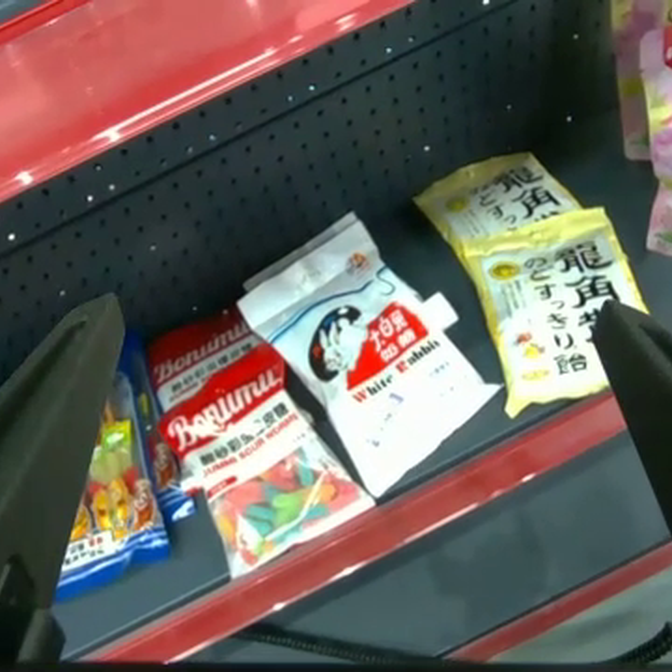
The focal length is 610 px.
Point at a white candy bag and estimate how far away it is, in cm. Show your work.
Location: (340, 316)
Edge pixels: (289, 265), (438, 445)
Size in the image = √((438 - 289)² + (445 - 265)²) = 234 px
True size ≈ 21.0 cm
Distance from the camera = focal length · true size / size in the image = 610 · 21.0 / 234 = 54.7 cm
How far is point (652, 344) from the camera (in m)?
0.109
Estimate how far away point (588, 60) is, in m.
0.616
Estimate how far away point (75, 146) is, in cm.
17.6
